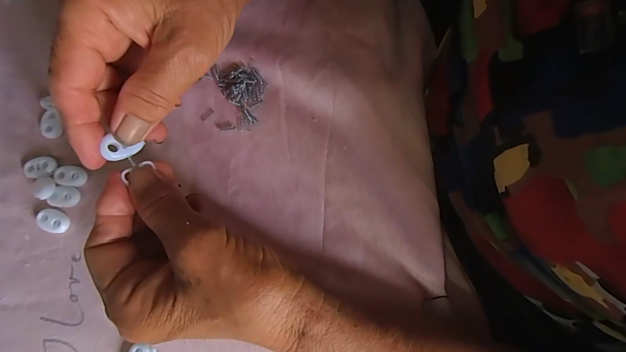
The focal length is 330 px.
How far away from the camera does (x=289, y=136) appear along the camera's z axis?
0.251m

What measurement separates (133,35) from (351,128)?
0.151 meters

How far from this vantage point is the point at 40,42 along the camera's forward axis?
10.43 inches

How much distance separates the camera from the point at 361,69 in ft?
0.825

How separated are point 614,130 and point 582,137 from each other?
0.011 metres

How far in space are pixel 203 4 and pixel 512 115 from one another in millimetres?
172

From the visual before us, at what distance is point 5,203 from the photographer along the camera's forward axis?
0.241 meters

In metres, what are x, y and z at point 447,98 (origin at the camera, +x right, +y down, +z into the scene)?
(0.098, -0.057, 0.240)

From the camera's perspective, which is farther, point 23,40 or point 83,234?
point 23,40

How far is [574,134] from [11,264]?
1.160ft

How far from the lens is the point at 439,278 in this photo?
0.226 metres

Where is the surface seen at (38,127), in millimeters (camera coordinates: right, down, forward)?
(-210, -37, 250)

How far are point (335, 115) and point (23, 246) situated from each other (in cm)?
24.6

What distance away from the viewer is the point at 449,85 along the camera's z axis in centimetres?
23.8

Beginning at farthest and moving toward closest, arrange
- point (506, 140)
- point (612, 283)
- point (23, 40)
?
point (23, 40) → point (506, 140) → point (612, 283)

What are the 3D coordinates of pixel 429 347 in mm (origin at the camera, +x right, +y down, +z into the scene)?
(64, 94, 180)

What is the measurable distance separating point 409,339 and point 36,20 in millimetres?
364

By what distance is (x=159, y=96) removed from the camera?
171mm

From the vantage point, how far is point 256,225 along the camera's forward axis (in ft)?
0.781

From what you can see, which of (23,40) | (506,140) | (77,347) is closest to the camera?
(506,140)

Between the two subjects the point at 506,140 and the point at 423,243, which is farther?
the point at 423,243

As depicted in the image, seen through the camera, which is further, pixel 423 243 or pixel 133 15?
pixel 423 243

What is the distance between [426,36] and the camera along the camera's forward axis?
27.9 centimetres
